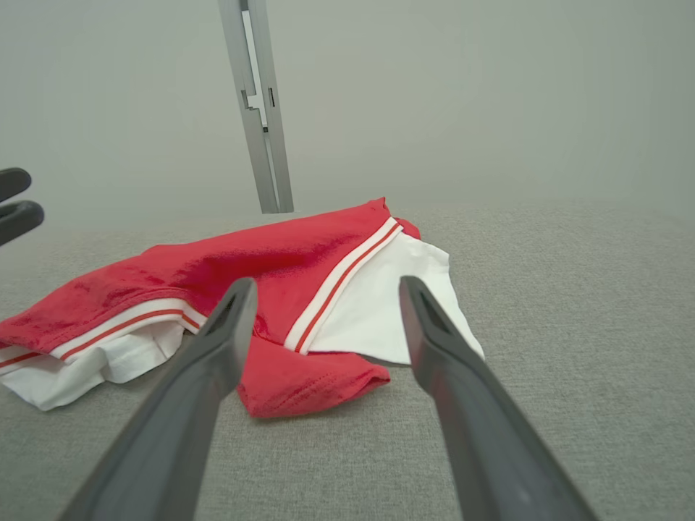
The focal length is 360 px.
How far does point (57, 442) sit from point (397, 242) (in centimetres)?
29.1

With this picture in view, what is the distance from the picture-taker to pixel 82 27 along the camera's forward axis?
0.62m

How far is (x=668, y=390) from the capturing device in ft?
0.75

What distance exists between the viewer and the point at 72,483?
18.8cm

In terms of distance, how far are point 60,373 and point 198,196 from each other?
63.7 cm

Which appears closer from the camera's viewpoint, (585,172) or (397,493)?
(397,493)

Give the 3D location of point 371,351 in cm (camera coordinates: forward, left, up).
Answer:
(24.8, -1.6, -6.3)

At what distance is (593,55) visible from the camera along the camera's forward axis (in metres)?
0.66

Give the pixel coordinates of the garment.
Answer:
[257,268]

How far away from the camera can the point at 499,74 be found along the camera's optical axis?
676 millimetres

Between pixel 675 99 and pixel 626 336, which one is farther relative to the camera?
pixel 675 99

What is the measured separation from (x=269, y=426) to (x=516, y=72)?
2.411 ft

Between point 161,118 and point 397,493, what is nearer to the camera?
point 397,493

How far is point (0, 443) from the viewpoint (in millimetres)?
206

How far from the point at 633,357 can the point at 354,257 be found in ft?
0.67

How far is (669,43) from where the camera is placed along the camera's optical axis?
2.122ft

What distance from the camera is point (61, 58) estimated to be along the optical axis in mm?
644

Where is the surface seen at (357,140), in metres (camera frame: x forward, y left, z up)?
(0.738, -0.020, 0.247)
